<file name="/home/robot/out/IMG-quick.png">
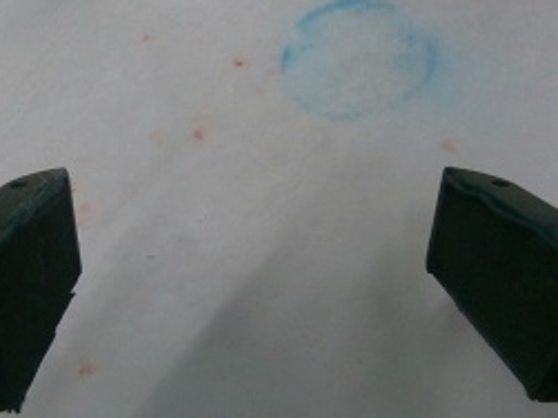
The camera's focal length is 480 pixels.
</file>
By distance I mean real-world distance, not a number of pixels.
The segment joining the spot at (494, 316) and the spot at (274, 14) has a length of 0.124 m.
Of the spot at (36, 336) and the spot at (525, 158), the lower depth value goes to the spot at (36, 336).
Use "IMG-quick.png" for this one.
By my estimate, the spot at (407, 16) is 0.155 m from the camera.
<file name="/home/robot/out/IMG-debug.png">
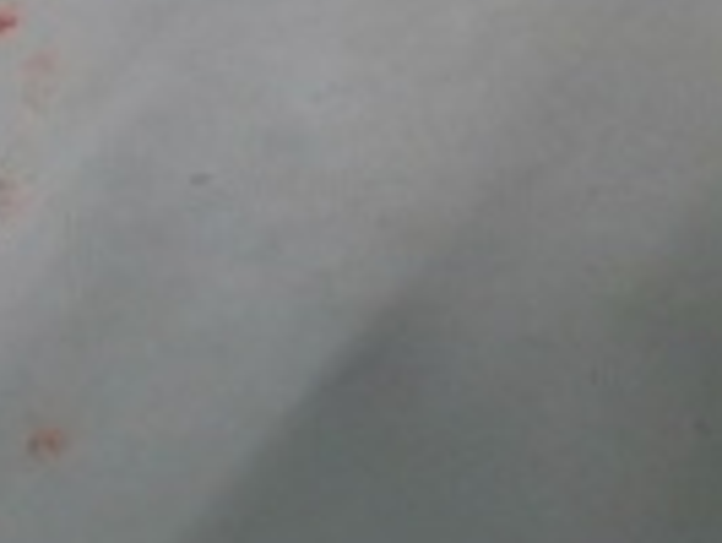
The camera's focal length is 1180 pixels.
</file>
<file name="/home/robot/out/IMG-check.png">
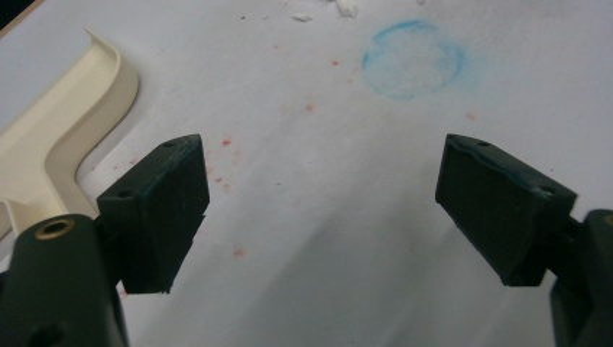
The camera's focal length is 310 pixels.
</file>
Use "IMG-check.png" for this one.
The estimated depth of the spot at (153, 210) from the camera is 0.071 m.
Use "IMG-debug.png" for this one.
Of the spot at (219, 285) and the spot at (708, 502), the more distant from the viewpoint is the spot at (219, 285).
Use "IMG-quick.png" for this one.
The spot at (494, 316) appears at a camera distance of 0.086 m.
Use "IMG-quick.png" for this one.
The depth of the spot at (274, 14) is 0.167 m.
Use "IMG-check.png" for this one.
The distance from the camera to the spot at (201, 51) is 0.202 m.
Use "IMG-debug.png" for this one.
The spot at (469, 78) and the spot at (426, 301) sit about 0.027 m from each other.
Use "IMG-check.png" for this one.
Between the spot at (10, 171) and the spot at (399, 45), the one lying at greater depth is the spot at (10, 171).
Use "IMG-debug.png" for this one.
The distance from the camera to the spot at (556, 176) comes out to 0.127 m.
